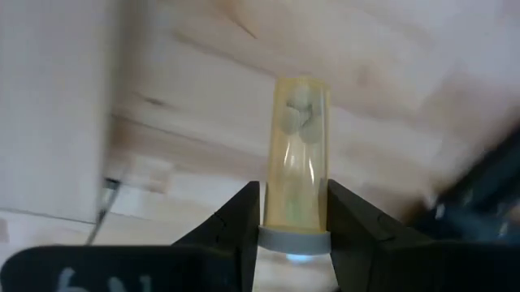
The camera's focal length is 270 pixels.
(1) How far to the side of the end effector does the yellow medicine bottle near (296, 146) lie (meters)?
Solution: right by 0.001 m
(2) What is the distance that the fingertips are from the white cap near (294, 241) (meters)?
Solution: ~0.029 m
